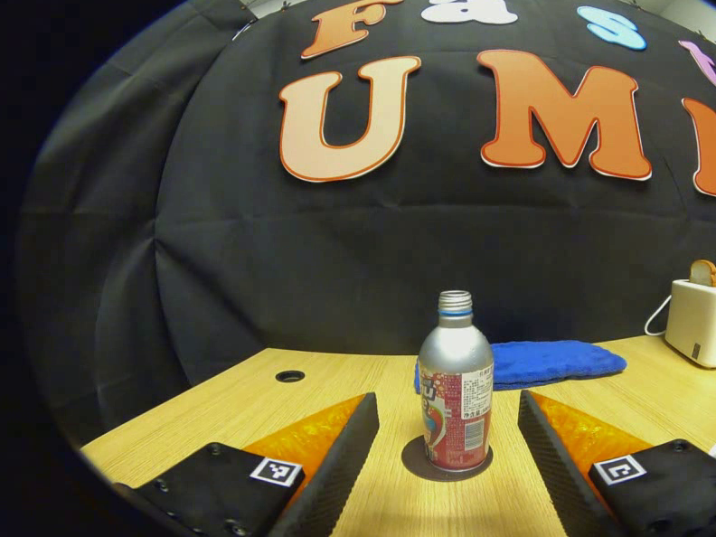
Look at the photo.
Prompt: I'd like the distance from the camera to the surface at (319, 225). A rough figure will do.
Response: 53 centimeters

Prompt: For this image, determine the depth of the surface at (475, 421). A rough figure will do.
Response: 18 centimeters

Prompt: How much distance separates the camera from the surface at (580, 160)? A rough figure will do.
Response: 37 centimeters

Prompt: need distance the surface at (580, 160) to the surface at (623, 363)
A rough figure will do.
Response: 42 centimeters

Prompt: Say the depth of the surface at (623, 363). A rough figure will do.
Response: 29 centimeters

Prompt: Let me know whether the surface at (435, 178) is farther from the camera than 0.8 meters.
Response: no

